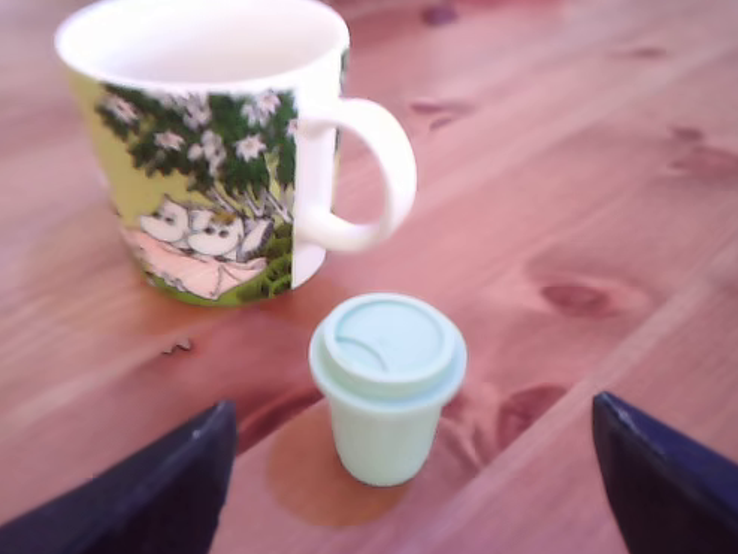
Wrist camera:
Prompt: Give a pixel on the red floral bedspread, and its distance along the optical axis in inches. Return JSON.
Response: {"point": null, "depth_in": null}

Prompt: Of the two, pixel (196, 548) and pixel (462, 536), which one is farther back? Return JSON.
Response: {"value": "pixel (462, 536)"}

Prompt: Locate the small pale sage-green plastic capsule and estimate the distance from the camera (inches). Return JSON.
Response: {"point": [387, 408], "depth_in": 5.7}

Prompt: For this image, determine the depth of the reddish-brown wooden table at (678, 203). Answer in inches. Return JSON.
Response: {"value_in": 11.0}

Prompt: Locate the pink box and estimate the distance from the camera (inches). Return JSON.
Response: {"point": null, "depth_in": null}

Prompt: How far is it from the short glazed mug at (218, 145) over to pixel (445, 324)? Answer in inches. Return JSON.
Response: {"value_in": 3.0}

